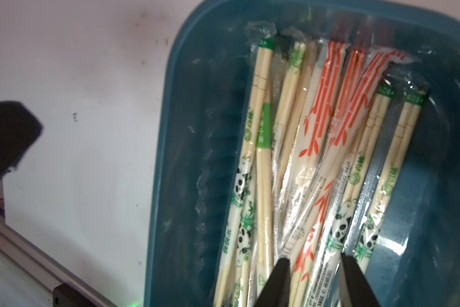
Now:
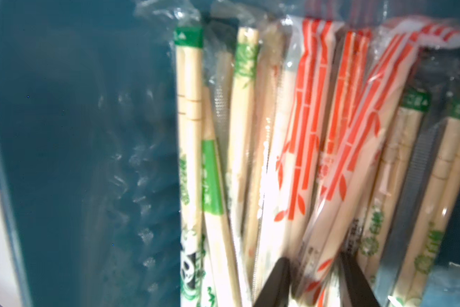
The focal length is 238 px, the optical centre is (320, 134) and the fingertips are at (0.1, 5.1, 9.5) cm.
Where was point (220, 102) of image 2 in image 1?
[277, 81]
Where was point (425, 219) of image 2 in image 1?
[389, 161]
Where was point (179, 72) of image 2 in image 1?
[258, 62]
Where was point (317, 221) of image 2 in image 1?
[324, 159]
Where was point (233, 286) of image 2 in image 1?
[267, 198]
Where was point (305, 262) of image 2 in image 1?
[315, 187]
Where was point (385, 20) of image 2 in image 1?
[372, 45]
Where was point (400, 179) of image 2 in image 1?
[375, 137]
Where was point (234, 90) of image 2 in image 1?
[288, 75]
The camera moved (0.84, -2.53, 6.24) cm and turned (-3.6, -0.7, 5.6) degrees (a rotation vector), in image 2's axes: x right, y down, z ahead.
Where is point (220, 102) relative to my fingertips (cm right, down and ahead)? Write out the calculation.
Same point in image 1: (277, 81)
Lens distortion: small
With the camera's turn undone = (277, 81) rotated by (3.6, 0.7, -5.6) degrees = (274, 70)
Disparity in x = 274 - 220 = 54 px
Pixels from centre = 274 - 320 = -46 px
Depth = (focal length × move right - pixels from centre × move ahead) / disparity = (238 × 0.84 - (-46) × 6.24) / 54 = (199.92 - (-287.04)) / 54 = 486.96 / 54 = 9.0 cm
Right of the camera = (x - centre x) × depth / focal length = (220 - 320) × 9.0 / 238 = -3.8 cm
Down from the camera = (y - centre y) × depth / focal length = (102 - 134) × 9.0 / 238 = -1.2 cm
Offset = (right, down, depth) - fingertips = (-3.8, -1.2, 9.0) - (0.1, 5.1, 9.5) = (-3.9, -6.3, -0.5) cm
Between the fingers? no
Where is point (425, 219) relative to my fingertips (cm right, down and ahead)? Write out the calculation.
Same point in image 1: (389, 161)
Lens distortion: small
With the camera's turn undone = (389, 161) rotated by (3.6, 0.7, -5.6) degrees = (393, 139)
Disparity in y = 139 - 219 = -80 px
Pixels from centre = 139 - 134 = 5 px
Depth = (focal length × move down - pixels from centre × move ahead) / disparity = (238 × (-2.53) - 5 × 6.24) / (-80) = (-602.14 - 31.2) / (-80) = -633.34 / (-80) = 7.9 cm
Right of the camera ≈ 3.5 cm
Down from the camera ≈ 2.6 cm
Offset = (right, down, depth) - fingertips = (3.5, 2.6, 7.9) - (0.1, 5.1, 9.5) = (3.4, -2.5, -1.6) cm
Between the fingers? no
